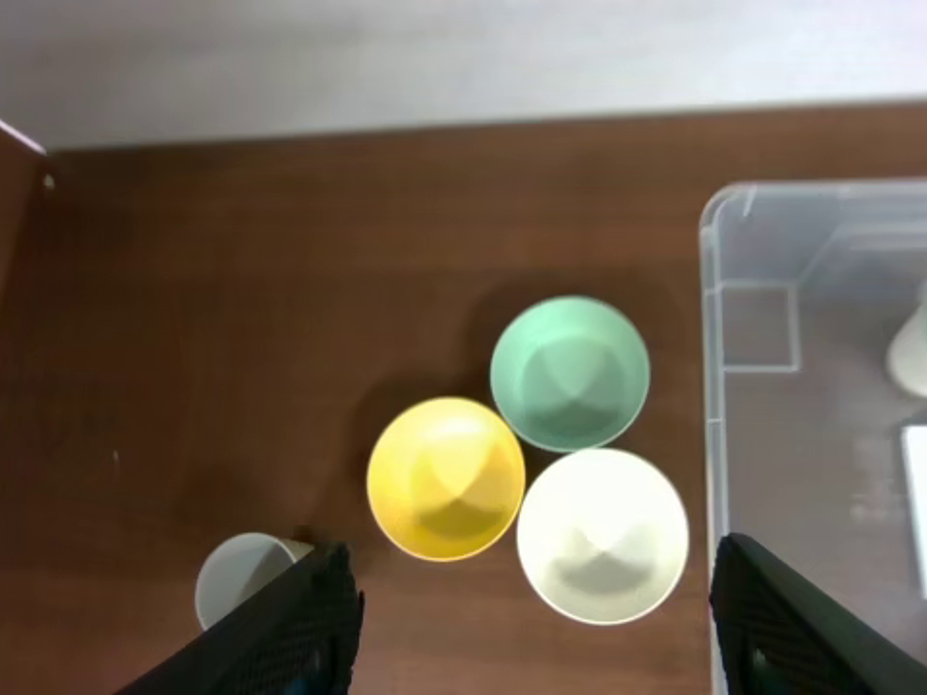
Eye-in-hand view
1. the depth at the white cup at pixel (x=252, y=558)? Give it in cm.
46.1 cm
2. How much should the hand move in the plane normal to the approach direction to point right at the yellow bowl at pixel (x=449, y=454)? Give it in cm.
7.7 cm left and 23.2 cm down
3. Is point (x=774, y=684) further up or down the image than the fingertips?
Down
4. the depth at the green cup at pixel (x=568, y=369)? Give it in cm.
52.4 cm
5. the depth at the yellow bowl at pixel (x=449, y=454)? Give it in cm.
51.4 cm
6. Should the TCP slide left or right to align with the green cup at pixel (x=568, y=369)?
Right
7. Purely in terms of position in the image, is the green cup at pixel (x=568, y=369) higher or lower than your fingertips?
Higher
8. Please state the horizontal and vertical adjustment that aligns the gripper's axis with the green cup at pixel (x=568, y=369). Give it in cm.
2.2 cm right and 17.4 cm down
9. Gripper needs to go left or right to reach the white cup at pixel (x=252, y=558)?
Left
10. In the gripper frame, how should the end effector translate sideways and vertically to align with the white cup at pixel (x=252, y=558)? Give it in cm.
21.5 cm left and 27.0 cm down
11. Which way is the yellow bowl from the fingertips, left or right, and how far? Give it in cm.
7.7 cm left
